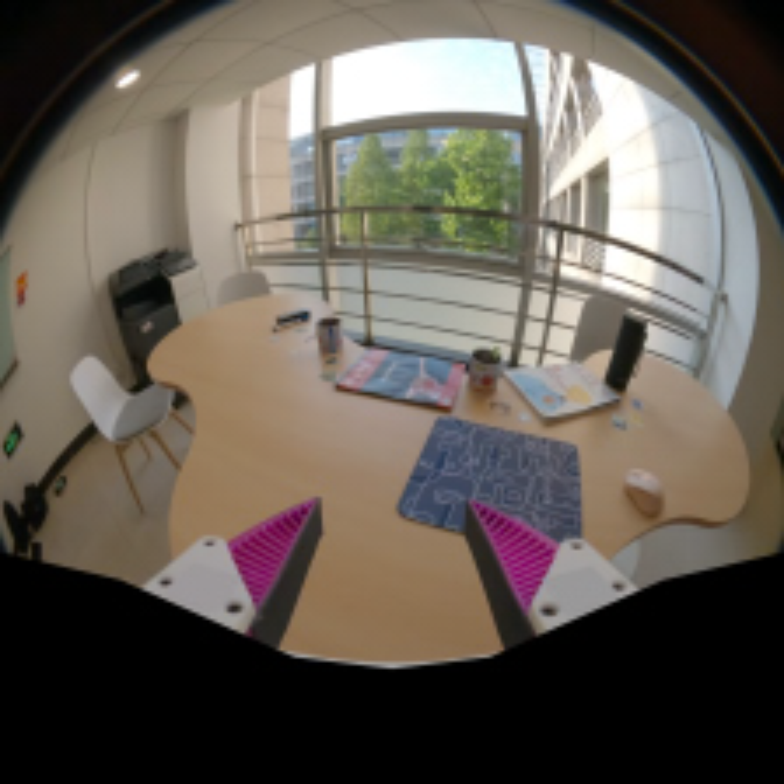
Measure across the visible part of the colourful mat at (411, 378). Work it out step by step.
Physical size ≈ 27.4 cm
Edge pixels: (350, 367), (457, 387)
Size in pixels = √((457 - 350)² + (387 - 367)²) = 109 px
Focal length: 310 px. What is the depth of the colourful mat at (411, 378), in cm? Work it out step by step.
Distance from the camera = focal length · physical size / size in pixels = 310 · 27.4 / 109 = 77.9 cm
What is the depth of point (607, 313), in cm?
123.9
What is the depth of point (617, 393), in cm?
68.2
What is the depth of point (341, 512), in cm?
44.5
